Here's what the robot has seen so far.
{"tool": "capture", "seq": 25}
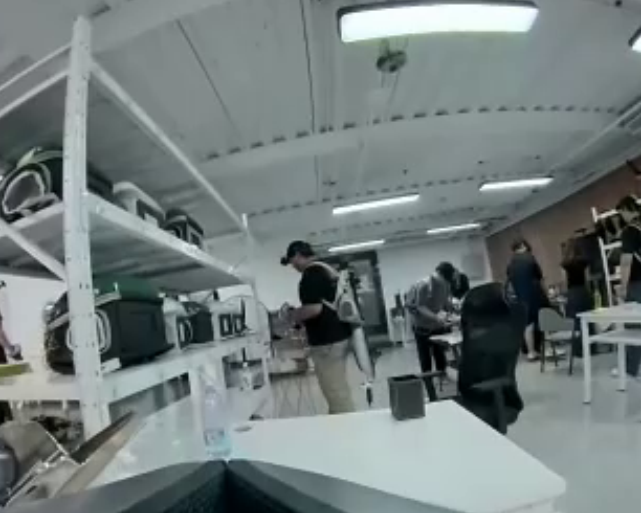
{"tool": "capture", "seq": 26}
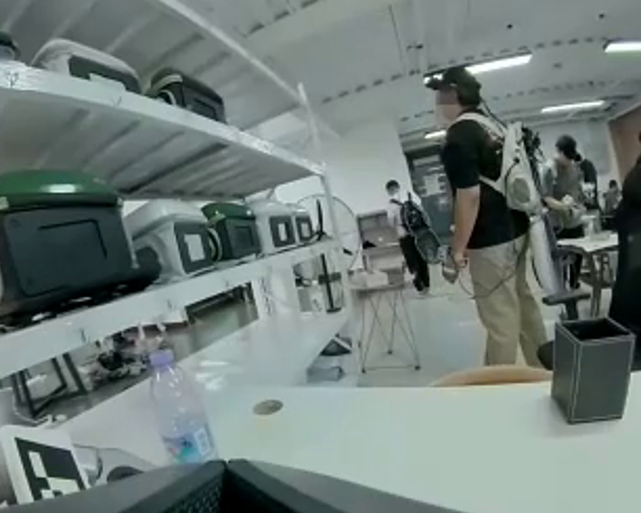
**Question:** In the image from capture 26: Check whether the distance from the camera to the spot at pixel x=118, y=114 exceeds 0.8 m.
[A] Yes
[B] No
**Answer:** [B]

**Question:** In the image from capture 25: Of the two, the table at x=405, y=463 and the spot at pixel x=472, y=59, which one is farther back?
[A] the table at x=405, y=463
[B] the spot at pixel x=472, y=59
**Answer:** [B]

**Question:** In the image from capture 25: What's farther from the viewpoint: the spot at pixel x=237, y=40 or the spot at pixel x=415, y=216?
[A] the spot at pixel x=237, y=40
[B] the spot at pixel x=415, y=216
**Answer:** [B]

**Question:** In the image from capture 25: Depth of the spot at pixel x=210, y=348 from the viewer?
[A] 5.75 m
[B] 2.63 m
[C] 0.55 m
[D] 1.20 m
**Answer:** [D]

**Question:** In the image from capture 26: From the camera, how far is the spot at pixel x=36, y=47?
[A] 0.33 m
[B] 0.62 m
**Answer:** [B]

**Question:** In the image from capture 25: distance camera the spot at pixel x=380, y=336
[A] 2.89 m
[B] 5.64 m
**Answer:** [B]

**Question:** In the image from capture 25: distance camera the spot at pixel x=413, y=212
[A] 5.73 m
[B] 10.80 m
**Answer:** [A]

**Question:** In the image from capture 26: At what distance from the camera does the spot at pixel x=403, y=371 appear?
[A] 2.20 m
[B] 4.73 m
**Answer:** [A]

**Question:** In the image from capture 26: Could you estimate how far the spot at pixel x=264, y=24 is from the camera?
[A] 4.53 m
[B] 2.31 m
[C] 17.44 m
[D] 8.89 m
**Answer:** [B]

